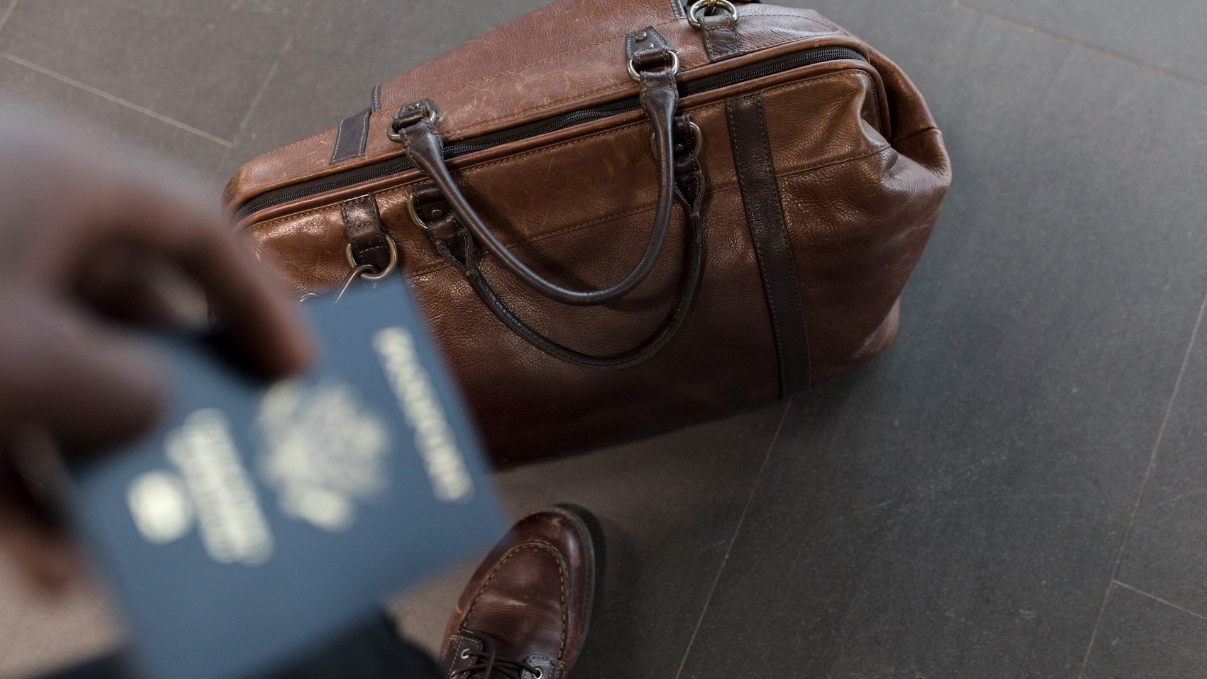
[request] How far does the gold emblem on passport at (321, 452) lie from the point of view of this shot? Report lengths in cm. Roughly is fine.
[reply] 24 centimetres
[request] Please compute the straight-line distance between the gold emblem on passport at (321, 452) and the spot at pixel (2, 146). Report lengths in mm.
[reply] 103 millimetres
